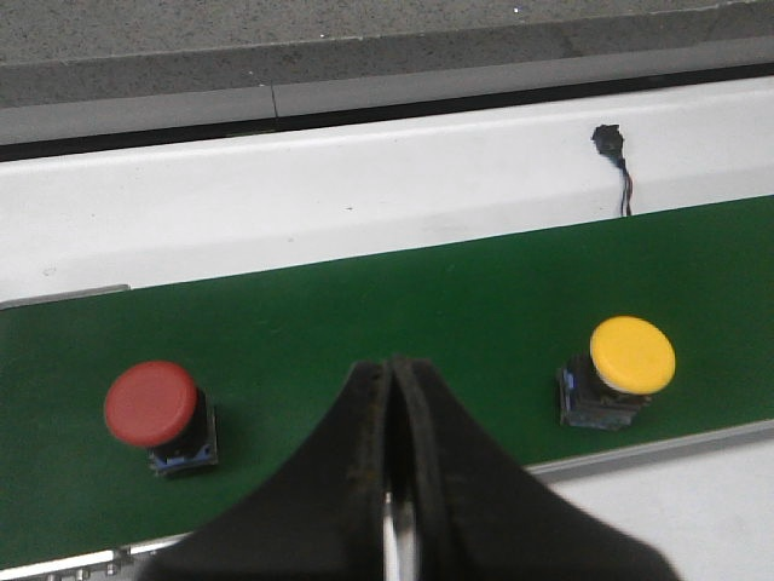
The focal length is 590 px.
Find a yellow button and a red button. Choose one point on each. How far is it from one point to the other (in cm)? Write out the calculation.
Yellow button: pixel (633, 356), depth ≈ 27.4 cm
Red button: pixel (151, 400), depth ≈ 26.2 cm
Gap in the image plane ≈ 21.7 cm
Depth gap = 27.4 - 26.2 = 1.2 cm
Straight-line distance = sqrt(gap in the image plane^2 + depth gap^2) = sqrt(21.7^2 + 1.2^2) = 21.7 cm
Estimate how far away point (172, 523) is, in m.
0.30
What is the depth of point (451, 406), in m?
0.10
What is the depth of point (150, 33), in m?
0.45
